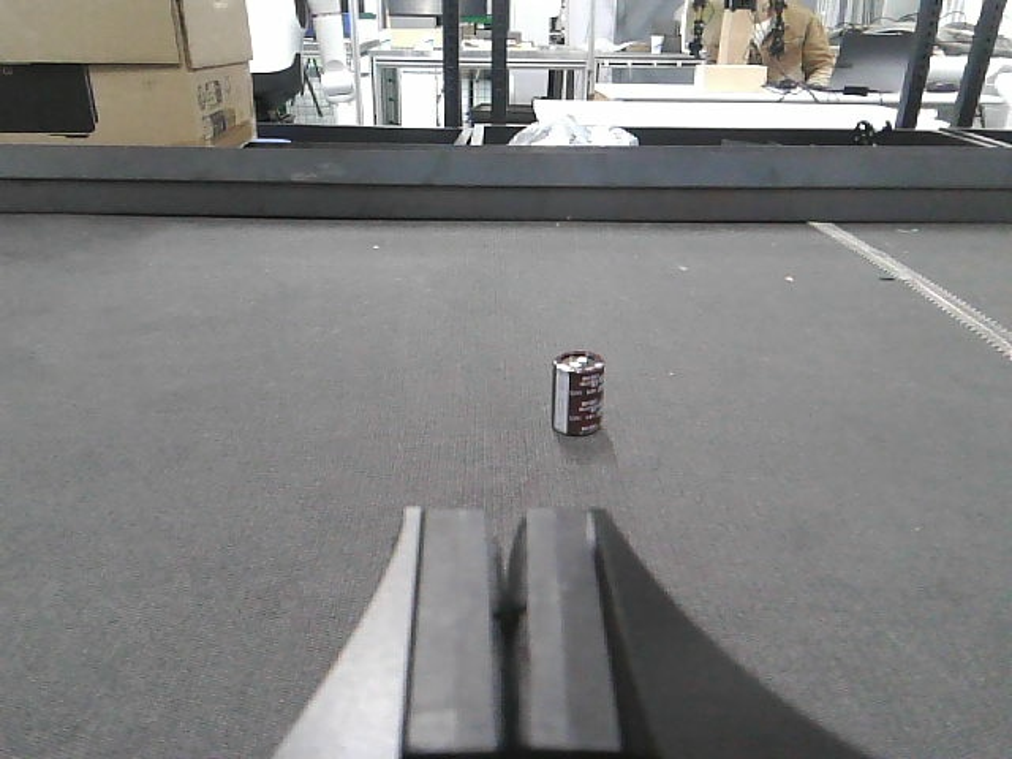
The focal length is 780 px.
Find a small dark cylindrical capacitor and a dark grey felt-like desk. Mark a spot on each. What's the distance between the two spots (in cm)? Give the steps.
Small dark cylindrical capacitor: pixel (579, 394), depth ≈ 44.3 cm
Dark grey felt-like desk: pixel (222, 411), depth ≈ 48.2 cm
Offset in the image plane ≈ 21.7 cm
Depth offset = 48.2 − 44.3 = 3.9 cm
Total distance = √(offset in the image plane² + depth offset²) = √(21.7² + 3.9²) = 22.0 cm
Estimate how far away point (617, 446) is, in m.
0.450
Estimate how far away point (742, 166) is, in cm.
90.2
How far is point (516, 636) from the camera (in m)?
0.088
